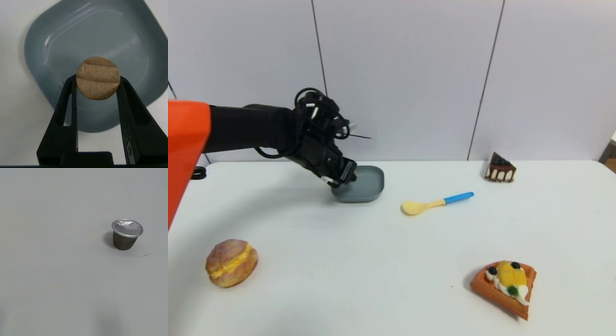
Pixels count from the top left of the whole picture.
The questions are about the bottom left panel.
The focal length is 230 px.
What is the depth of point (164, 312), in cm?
22.2
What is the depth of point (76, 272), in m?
0.26
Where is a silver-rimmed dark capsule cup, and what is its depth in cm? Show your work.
Pixel: (127, 233)
Endpoints: (126, 218), (129, 249)
Size in the image = √((129 − 126)² + (249 − 218)²) = 31 px
Actual size ≈ 3.8 cm
Depth = focal length × actual size / size in the image = 230 × 3.8 / 31 = 28.2 cm
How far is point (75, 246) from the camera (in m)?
0.29
